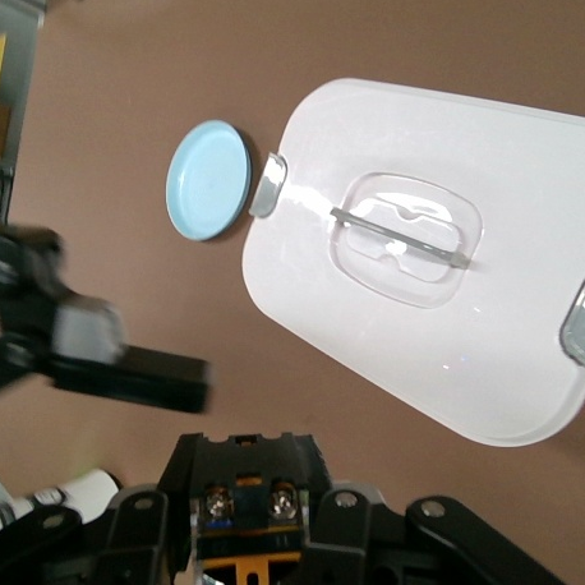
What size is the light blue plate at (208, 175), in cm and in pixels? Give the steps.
True span ≈ 17.9 cm
Edges: (208, 121), (208, 238)
Apparent span = 238 − 121 = 117 px
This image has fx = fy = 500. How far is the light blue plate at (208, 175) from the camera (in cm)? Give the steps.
Distance from the camera = focal length × true span / apparent span = 500 × 17.9 / 117 = 76.5 cm
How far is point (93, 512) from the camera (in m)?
0.792
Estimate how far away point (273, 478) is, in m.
0.117
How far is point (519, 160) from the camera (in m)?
0.344
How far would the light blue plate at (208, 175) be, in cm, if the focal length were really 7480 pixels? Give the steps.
Distance from the camera = focal length × true span / apparent span = 7480 × 17.9 / 117 = 1144.4 cm
